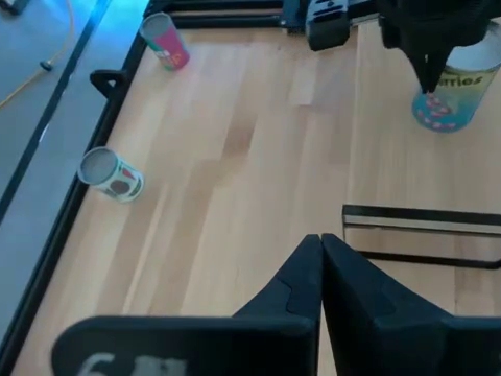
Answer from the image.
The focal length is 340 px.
Question: Please work out how wide the silver-topped can at x=105, y=172 is.
Answer: 0.061 metres.

Question: From the camera, how far is the white-topped can at x=444, y=108?
Answer: 0.345 metres.

Question: How far away does the silver-topped can at x=105, y=172 sit from the point where this was shot?
Answer: 0.525 metres.

